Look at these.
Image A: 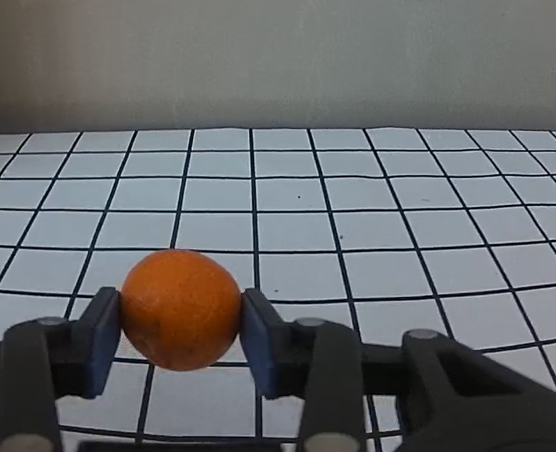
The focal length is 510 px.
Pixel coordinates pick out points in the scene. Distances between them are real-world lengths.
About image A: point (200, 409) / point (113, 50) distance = 31 centimetres.
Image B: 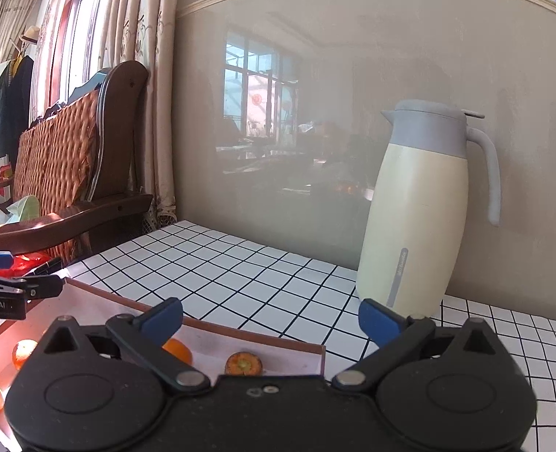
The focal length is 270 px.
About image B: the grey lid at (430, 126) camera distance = 25 centimetres.
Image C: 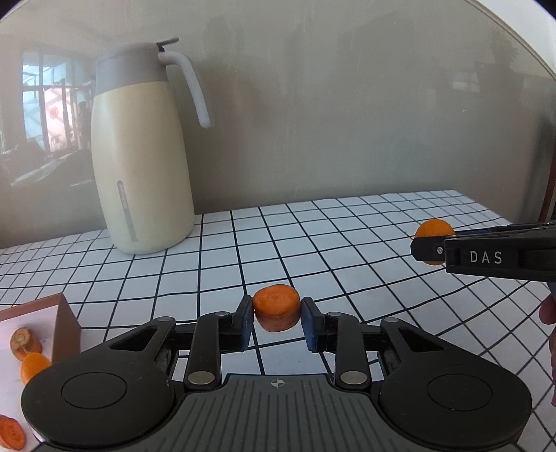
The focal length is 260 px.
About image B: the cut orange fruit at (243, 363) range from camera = 22 centimetres.
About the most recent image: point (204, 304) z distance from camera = 24 centimetres.
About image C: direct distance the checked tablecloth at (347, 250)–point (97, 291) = 31 centimetres.
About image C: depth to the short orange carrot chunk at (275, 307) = 13 centimetres.
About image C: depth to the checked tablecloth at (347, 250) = 31 centimetres.
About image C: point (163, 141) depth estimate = 27 centimetres.
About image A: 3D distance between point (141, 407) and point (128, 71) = 30 centimetres.
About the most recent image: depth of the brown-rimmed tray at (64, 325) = 16 centimetres.
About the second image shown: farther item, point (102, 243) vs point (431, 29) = Point (102, 243).
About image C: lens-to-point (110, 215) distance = 28 centimetres.
